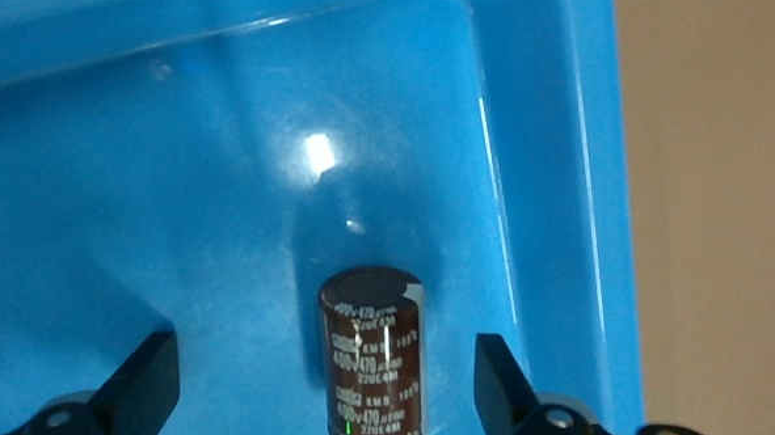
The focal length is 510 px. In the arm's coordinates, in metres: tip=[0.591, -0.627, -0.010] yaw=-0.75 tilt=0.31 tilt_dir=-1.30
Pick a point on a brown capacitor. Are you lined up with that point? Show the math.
Brown capacitor: pixel (370, 363)
Where the gripper would land: (327, 361)
Gap right in the picture ≈ 0.005 m
Gap up in the picture ≈ 0.020 m
Picture right, in the arm's axes = (cos(yaw), sin(yaw)) = (cos(-0.75), sin(-0.75)) = (0.732, -0.682)
Picture up, in the arm's axes = (-sin(yaw), cos(yaw)) = (0.682, 0.732)
Move = gap right × picture right + gap up × picture up = 0.005 × (0.732, -0.682) + 0.020 × (0.682, 0.732) = (0.017, 0.011) m
New position = tip + move = (0.591, -0.627) + (0.017, 0.011) = (0.608, -0.616) m
Length of the move = √(0.017² + 0.011²) = 0.02025 m
Lined up (within 0.02 m)? 0.02025 ≥ 0.02, so no
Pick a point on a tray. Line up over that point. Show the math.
Tray: pixel (598, 112)
Where the gripper would land: (327, 361)
Gap right in the picture ≈ 0.066 m
Gap up in the picture ≈ 0.082 m
Picture right, in the arm's axes = (cos(yaw), sin(yaw)) = (cos(-0.75), sin(-0.75)) = (0.732, -0.682)
Picture up, in the arm's axes = (-sin(yaw), cos(yaw)) = (0.682, 0.732)
Move = gap right × picture right + gap up × picture up = 0.066 × (0.732, -0.682) + 0.082 × (0.682, 0.732) = (0.104, 0.015) m
New position = tip + move = (0.591, -0.627) + (0.104, 0.015) = (0.695, -0.612) m
Length of the move = √(0.104² + 0.015²) = 0.105 m
Already lined up (within 0.02 m)? 0.105 ≥ 0.02, so no
